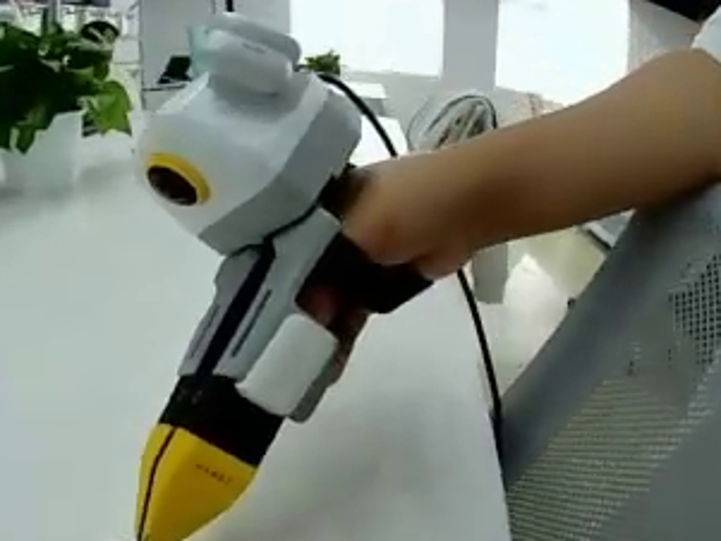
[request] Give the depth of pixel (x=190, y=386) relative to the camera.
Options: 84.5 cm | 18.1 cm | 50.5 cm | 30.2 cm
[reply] 18.1 cm
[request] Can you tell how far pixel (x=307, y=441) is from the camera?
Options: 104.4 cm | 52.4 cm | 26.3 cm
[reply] 26.3 cm
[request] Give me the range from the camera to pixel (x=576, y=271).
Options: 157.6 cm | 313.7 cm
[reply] 313.7 cm
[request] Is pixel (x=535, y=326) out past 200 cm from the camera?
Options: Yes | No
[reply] Yes
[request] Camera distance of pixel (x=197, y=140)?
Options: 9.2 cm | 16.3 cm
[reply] 16.3 cm
